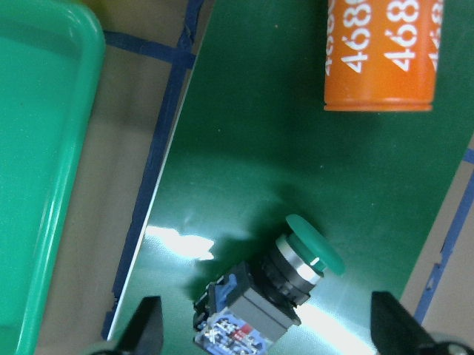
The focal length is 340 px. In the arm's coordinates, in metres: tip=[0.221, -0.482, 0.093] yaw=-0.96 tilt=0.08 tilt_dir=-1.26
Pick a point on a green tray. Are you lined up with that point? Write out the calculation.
Green tray: at (52, 38)
Spot straight below the gripper: (263, 301)
Offset right in the image ≈ -0.122 m
Offset up in the image ≈ 0.140 m
Image right, in the arm's axes = (cos(yaw), sin(yaw)) = (cos(-0.96), sin(-0.96)) = (0.574, -0.819)
Image up, in the arm's axes = (-sin(yaw), cos(yaw)) = (0.819, 0.574)
Move = offset right × image right + offset up × image up = -0.122 × (0.574, -0.819) + 0.140 × (0.819, 0.574) = (0.045, 0.180) m
Target = tip + move = (0.221, -0.482) + (0.045, 0.180) = (0.266, -0.302) m
Length of the move = √(0.045² + 0.180²) = 0.186 m
Lined up (within 0.02 m)? 0.186 ≥ 0.02, so no
